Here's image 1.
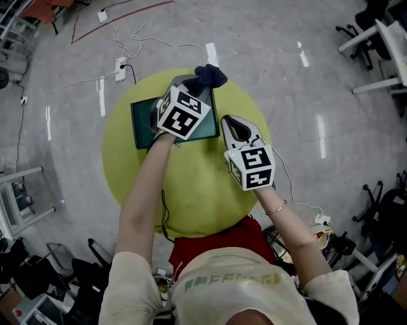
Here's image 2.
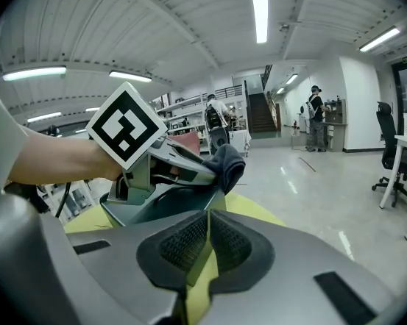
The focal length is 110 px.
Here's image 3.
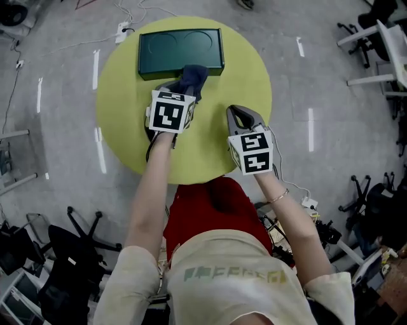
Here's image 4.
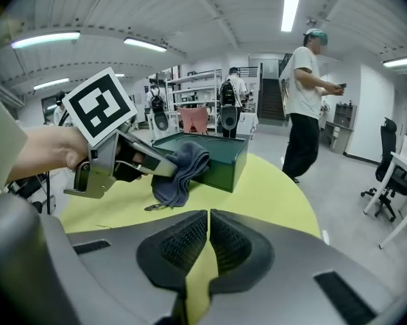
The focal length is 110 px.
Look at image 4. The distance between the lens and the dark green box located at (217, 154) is 23.8 cm.
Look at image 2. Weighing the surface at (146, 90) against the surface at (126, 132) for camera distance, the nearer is the surface at (126, 132).
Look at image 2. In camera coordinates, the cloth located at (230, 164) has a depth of 18.9 cm.
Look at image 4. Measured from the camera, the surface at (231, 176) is 21.5 cm away.
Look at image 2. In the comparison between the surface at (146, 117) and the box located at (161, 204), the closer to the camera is the surface at (146, 117).
